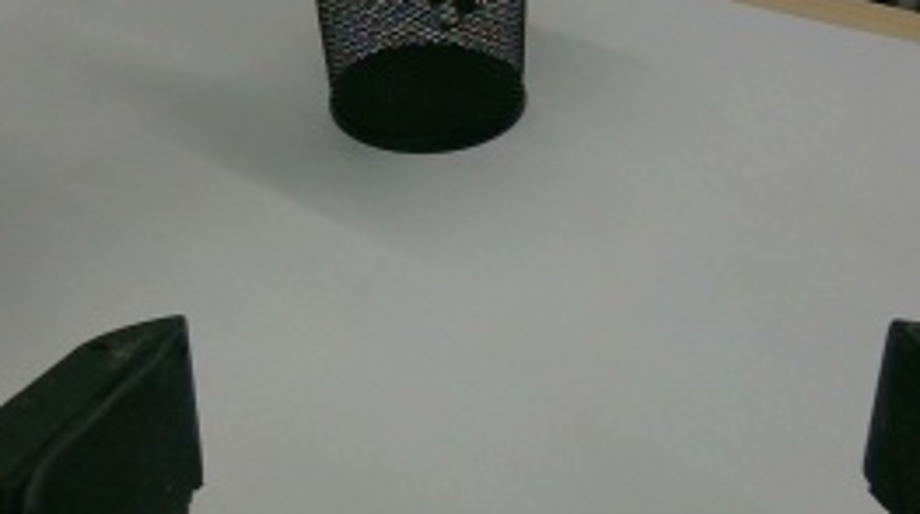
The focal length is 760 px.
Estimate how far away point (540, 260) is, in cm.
25.2
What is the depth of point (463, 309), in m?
0.236
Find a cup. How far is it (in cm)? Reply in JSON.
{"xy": [425, 40], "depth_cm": 26.9}
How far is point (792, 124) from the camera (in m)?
0.310
